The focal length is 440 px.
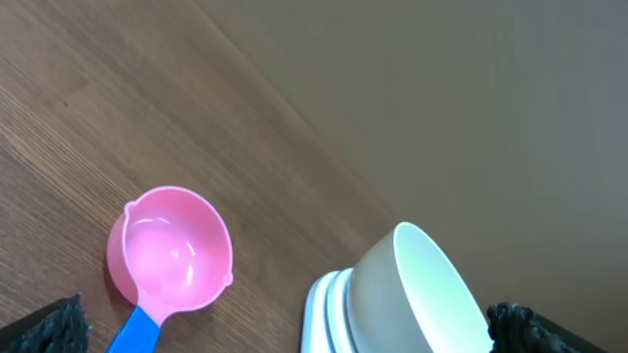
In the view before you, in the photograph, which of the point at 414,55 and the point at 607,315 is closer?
the point at 414,55

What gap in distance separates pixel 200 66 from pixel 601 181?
599 millimetres

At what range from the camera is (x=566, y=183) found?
66.8 centimetres

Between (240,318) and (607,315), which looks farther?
(607,315)

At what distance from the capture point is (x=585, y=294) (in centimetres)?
78.8

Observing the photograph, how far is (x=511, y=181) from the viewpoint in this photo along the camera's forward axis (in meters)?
0.670

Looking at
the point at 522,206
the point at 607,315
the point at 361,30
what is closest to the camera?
the point at 361,30

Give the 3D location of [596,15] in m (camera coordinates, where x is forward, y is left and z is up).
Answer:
(0.539, -0.344, 0.197)

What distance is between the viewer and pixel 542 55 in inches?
22.36

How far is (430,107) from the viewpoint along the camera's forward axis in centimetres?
61.4

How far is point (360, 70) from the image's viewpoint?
1.940ft

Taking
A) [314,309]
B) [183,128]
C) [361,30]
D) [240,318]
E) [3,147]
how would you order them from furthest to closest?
1. [361,30]
2. [183,128]
3. [314,309]
4. [240,318]
5. [3,147]

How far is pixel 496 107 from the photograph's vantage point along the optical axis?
609 mm

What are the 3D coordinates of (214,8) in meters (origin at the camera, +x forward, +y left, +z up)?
(0.555, 0.128, 0.216)

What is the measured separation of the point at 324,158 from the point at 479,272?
0.375 meters

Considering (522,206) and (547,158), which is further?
(522,206)

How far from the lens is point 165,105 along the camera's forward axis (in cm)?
37.7

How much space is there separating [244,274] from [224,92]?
225mm

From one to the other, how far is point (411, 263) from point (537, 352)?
0.343 meters

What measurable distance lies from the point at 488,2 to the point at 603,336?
0.688 m

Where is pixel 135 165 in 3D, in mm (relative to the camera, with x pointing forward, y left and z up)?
(308, 128, 8)

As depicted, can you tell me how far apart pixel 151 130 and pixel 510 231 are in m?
0.598

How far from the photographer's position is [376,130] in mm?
637
